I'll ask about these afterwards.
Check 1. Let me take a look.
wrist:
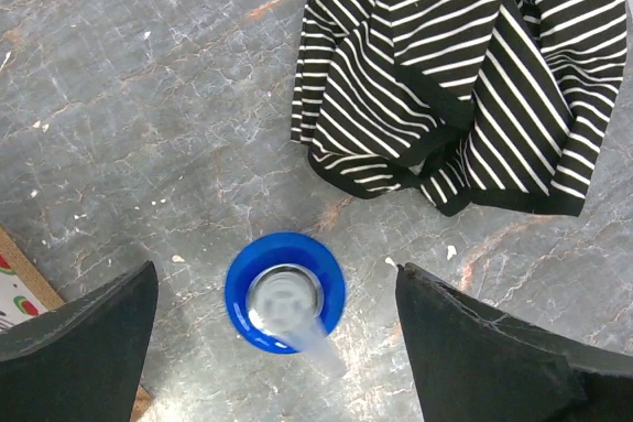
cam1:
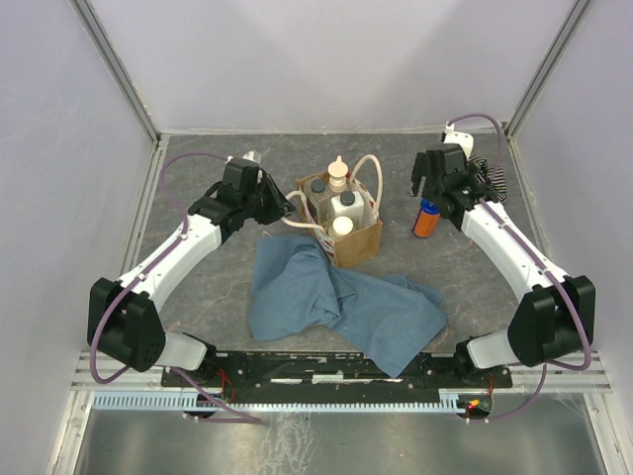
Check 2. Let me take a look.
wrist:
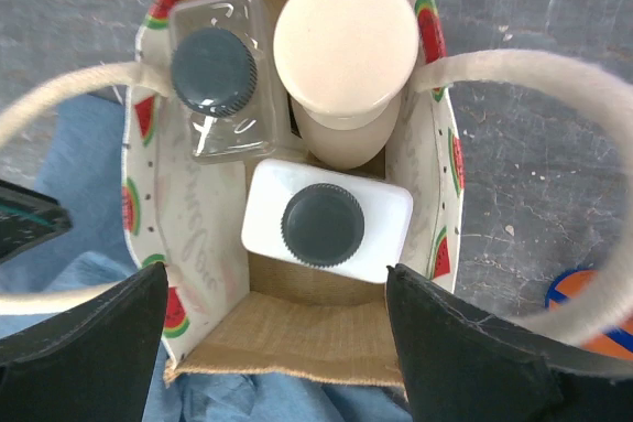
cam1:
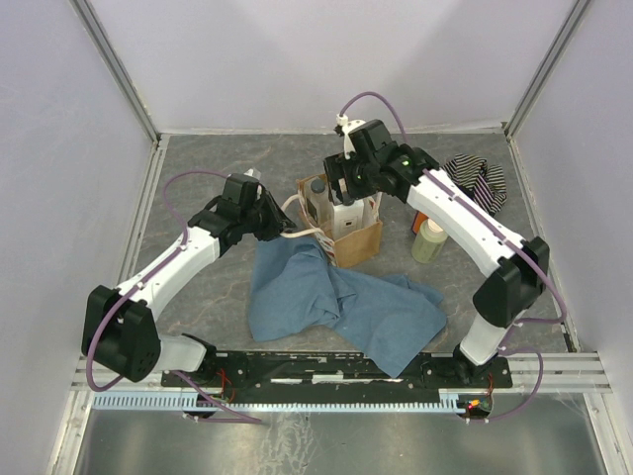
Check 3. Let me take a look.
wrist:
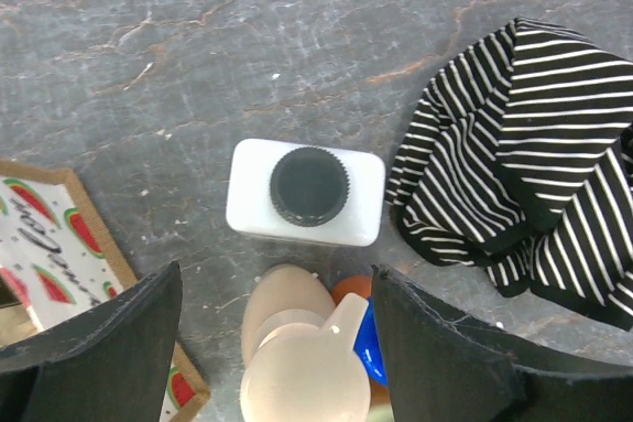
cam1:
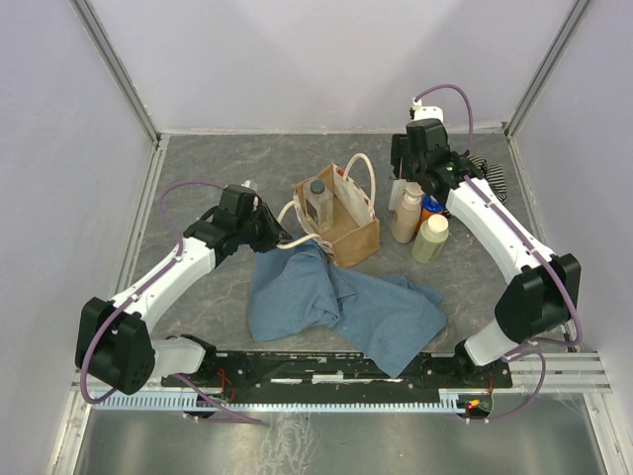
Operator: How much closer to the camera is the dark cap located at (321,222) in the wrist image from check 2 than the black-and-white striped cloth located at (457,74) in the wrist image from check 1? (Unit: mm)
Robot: 60 mm
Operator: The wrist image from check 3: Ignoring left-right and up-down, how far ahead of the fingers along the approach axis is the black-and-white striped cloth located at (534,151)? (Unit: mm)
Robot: 143 mm
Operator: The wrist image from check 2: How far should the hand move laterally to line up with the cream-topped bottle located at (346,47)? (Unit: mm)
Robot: Right by 24 mm
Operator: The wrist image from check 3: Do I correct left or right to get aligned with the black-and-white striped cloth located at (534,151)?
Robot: Right
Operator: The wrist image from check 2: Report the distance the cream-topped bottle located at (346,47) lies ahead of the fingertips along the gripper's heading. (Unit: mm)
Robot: 55 mm
